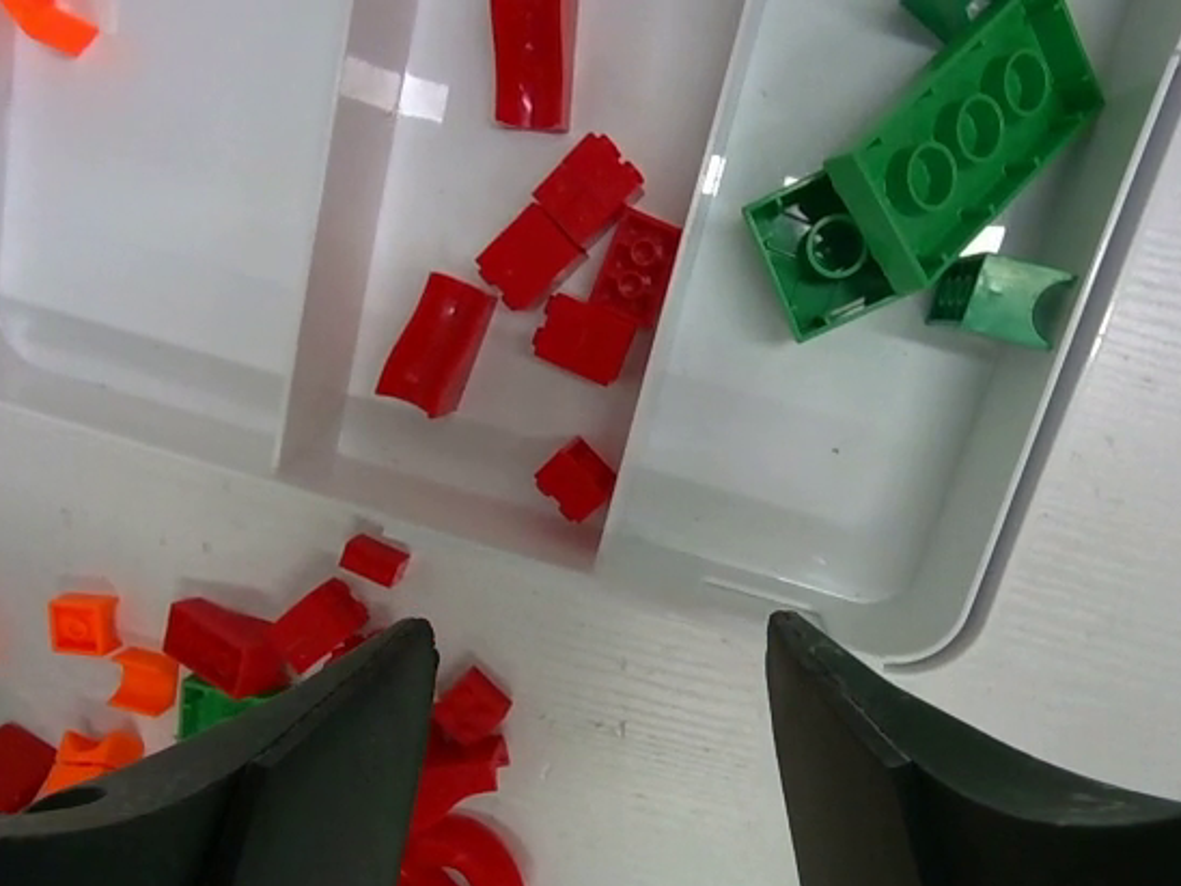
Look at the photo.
Q: Between the small green studded brick at (996, 296) and the small orange brick at (80, 615), how far is it, in cm? Answer in JSON.
A: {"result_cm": 25.7}
Q: Any idea how wide the small orange brick at (80, 615) is, in cm? Answer in JSON.
A: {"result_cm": 1.9}
Q: Give the depth of the small orange brick at (80, 615) relative to the camera. Answer in cm. Answer in JSON.
A: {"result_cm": 24.6}
